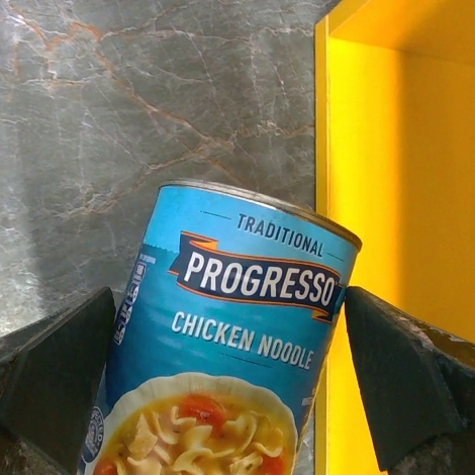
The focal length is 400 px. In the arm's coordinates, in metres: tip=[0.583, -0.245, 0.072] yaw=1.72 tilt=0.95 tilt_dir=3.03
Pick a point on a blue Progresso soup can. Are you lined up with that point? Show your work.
Blue Progresso soup can: pixel (228, 312)
Going straight down, the gripper lands at: (227, 292)
Offset right in the image ≈ -0.012 m
Offset up in the image ≈ -0.001 m
Image right, in the arm's axes = (cos(yaw), sin(yaw)) = (cos(1.72), sin(1.72)) = (-0.149, 0.989)
Image up, in the arm's axes = (-sin(yaw), cos(yaw)) = (-0.989, -0.149)
Move = offset right × image right + offset up × image up = -0.012 × (-0.149, 0.989) + (-0.001) × (-0.989, -0.149) = (0.003, -0.012) m
Target = tip + move = (0.583, -0.245) + (0.003, -0.012) = (0.586, -0.257) m
Distance to move = √(0.003² + (-0.012)²) = 0.012 m
Lined up (within 0.02 m)? 0.012 < 0.02, so yes
